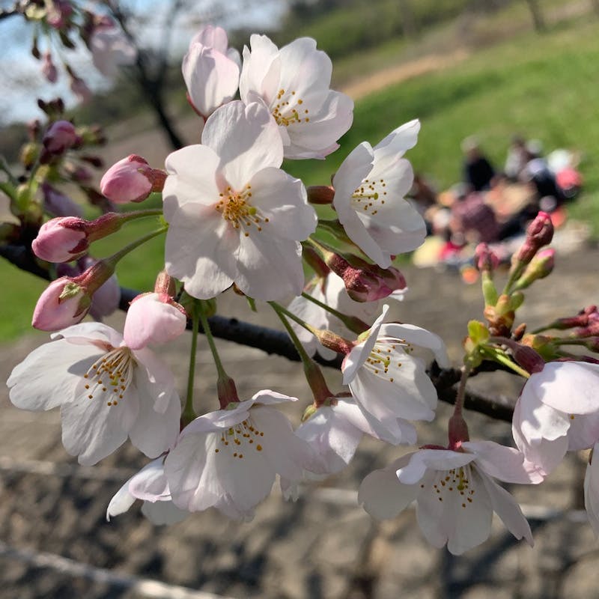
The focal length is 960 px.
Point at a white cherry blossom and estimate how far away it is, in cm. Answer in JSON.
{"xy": [236, 209], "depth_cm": 16.4}
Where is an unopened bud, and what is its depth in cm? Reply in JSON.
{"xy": [72, 236], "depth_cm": 16.4}
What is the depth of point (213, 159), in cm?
15.7
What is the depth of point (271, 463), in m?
0.179
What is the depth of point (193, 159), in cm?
15.6
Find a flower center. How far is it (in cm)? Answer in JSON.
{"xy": [111, 375], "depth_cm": 18.1}
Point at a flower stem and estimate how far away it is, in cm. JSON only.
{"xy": [192, 369], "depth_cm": 18.3}
